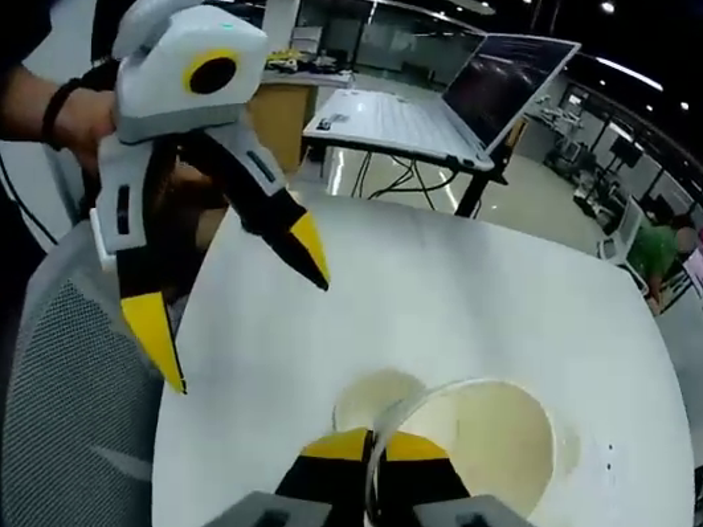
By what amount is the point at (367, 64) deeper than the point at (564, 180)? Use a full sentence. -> The point at (367, 64) sits deeper in the scene than the point at (564, 180), by 0.76 meters.
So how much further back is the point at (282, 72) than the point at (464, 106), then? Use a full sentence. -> Taking the point at (464, 106) as the reference, the point at (282, 72) is farther away by 0.96 meters.
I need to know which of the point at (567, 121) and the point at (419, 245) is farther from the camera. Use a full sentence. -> Looking at the point at (567, 121) and the point at (419, 245), the one further back is the point at (567, 121).
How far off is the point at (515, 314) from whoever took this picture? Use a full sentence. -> The photo places the point at (515, 314) at a depth of 0.37 meters.
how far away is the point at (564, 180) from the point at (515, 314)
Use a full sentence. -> The point at (515, 314) and the point at (564, 180) are 4.98 meters apart.
